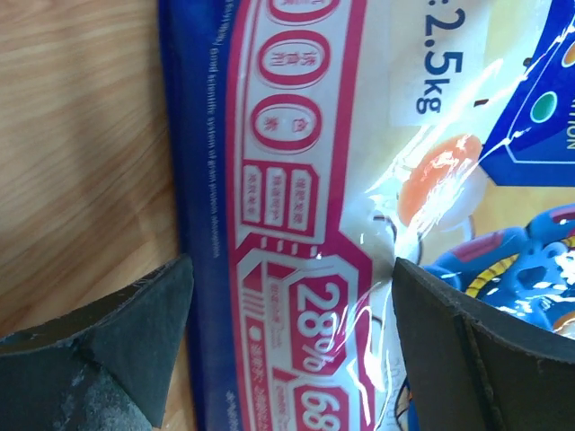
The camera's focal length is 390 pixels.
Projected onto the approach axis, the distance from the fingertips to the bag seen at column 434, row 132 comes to 2.6 cm.
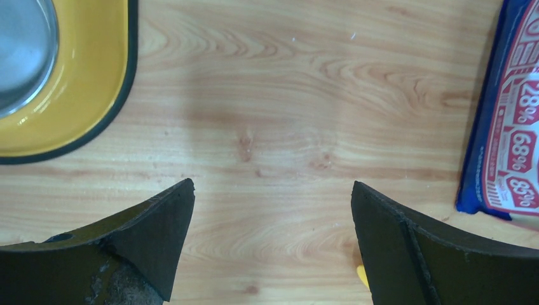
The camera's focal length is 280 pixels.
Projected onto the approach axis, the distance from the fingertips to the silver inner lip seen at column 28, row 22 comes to 12.8 cm.
